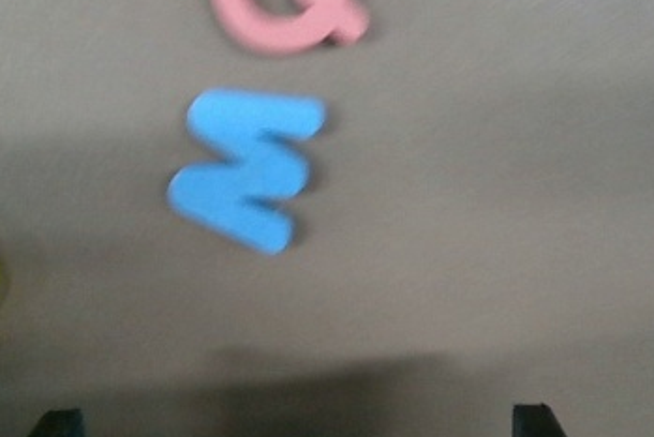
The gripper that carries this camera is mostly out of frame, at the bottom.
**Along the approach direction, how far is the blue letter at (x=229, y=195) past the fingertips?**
2.0 cm

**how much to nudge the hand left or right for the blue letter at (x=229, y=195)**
Left by 1.8 cm

